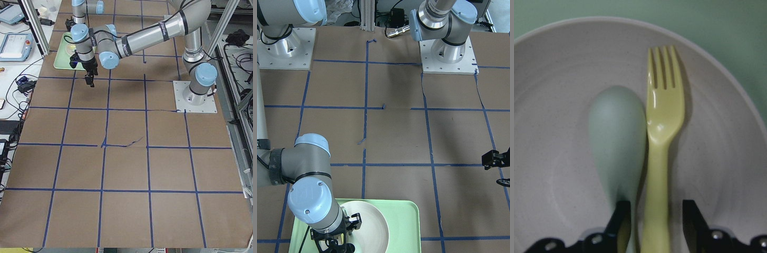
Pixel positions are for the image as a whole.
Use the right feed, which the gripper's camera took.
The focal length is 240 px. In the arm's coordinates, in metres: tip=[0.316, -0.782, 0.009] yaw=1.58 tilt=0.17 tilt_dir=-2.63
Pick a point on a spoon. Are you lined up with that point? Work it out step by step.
Spoon: at (616, 132)
Spot straight below the gripper: (655, 215)
Error right in the picture ≈ -0.021 m
Error up in the picture ≈ 0.055 m
Picture right, in the arm's axes = (cos(yaw), sin(yaw)) = (cos(1.58), sin(1.58)) = (-0.009, 1.000)
Picture up, in the arm's axes = (-sin(yaw), cos(yaw)) = (-1.000, -0.009)
Move = error right × picture right + error up × picture up = -0.021 × (-0.009, 1.000) + 0.055 × (-1.000, -0.009) = (-0.055, -0.021) m
Goal = tip + move = (0.316, -0.782) + (-0.055, -0.021) = (0.261, -0.803) m
Distance to move = √((-0.055)² + (-0.021)²) = 0.059 m
Lined up (within 0.02 m)? 0.059 ≥ 0.02, so no
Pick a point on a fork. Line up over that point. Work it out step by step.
Fork: at (664, 113)
Spot straight below the gripper: (655, 215)
Error right in the picture ≈ 0.007 m
Error up in the picture ≈ 0.065 m
Picture right, in the arm's axes = (cos(yaw), sin(yaw)) = (cos(1.58), sin(1.58)) = (-0.009, 1.000)
Picture up, in the arm's axes = (-sin(yaw), cos(yaw)) = (-1.000, -0.009)
Move = error right × picture right + error up × picture up = 0.007 × (-0.009, 1.000) + 0.065 × (-1.000, -0.009) = (-0.065, 0.006) m
Goal = tip + move = (0.316, -0.782) + (-0.065, 0.006) = (0.251, -0.776) m
Distance to move = √((-0.065)² + 0.006²) = 0.065 m
Lined up already (within 0.02 m)? 0.065 ≥ 0.02, so no
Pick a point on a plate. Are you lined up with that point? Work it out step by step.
Plate: at (531, 157)
Spot straight below the gripper: (655, 215)
Error right in the picture ≈ -0.082 m
Error up in the picture ≈ 0.040 m
Picture right, in the arm's axes = (cos(yaw), sin(yaw)) = (cos(1.58), sin(1.58)) = (-0.009, 1.000)
Picture up, in the arm's axes = (-sin(yaw), cos(yaw)) = (-1.000, -0.009)
Move = error right × picture right + error up × picture up = -0.082 × (-0.009, 1.000) + 0.040 × (-1.000, -0.009) = (-0.039, -0.082) m
Goal = tip + move = (0.316, -0.782) + (-0.039, -0.082) = (0.277, -0.864) m
Distance to move = √((-0.039)² + (-0.082)²) = 0.091 m
Lined up (within 0.02 m)? 0.091 ≥ 0.02, so no
